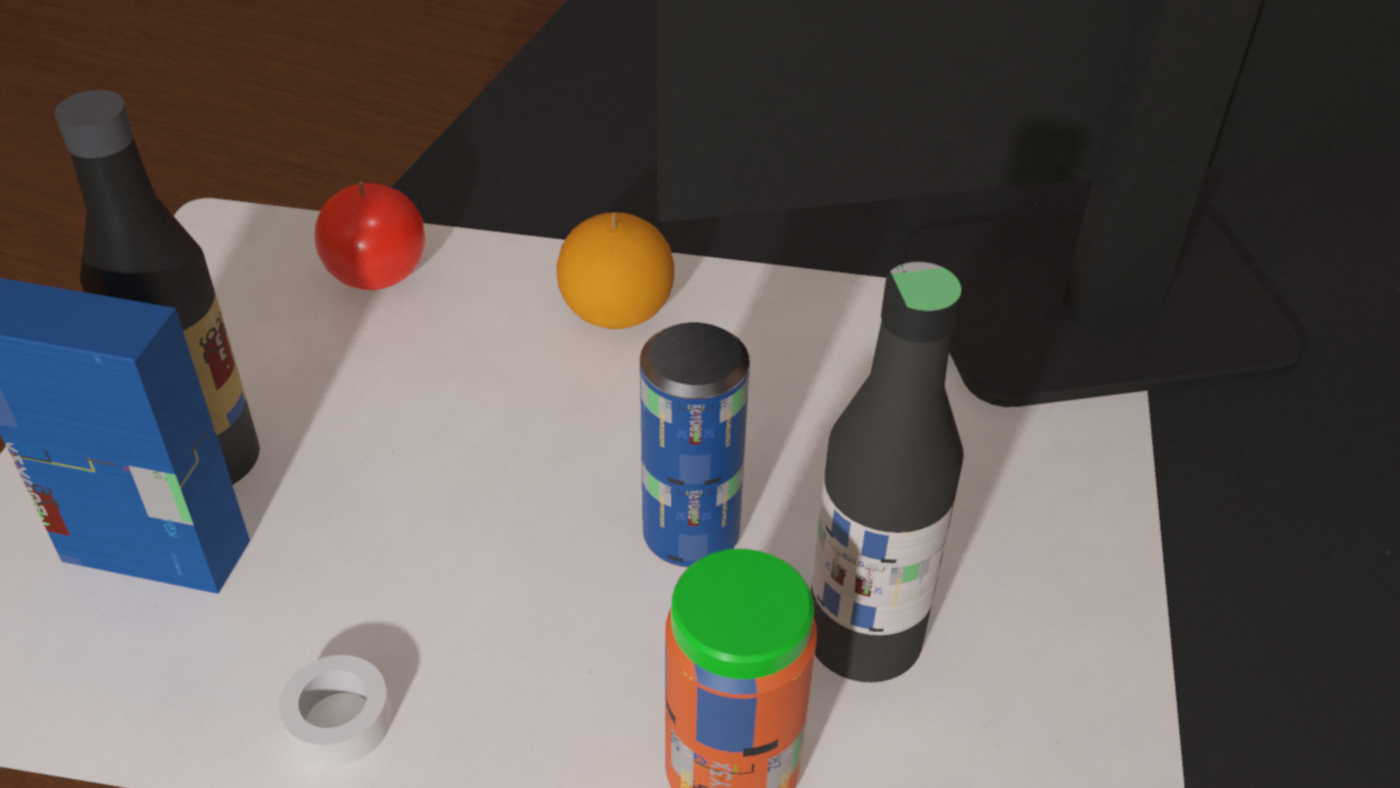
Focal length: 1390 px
Q1. Which is further into the scene, the roll of tape at pixel (347, 735) or the jar at pixel (738, 672)?
A1. the roll of tape

Q2. Could you tell me whether the roll of tape at pixel (347, 735) would fit into a gap 10cm wide? (yes/no)
A2. yes

Q3. Is the bottle at pixel (890, 487)'s width bigger than 10cm? (yes/no)
A3. no

Q4. Tell me the distance from the viewpoint to the bottle at pixel (890, 487). (in cm)
A4. around 60cm

